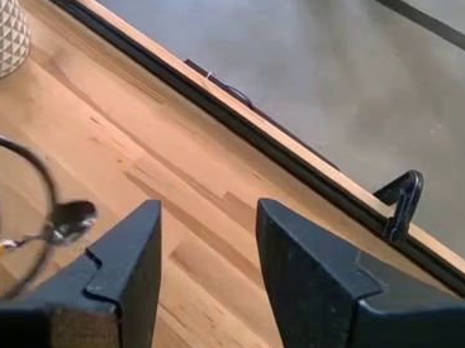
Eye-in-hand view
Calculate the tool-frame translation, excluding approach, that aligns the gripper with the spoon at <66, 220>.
It's 4.7 inches left and 6.3 inches down in the gripper's frame.

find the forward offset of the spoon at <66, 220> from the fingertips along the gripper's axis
Something like 10.3 inches.

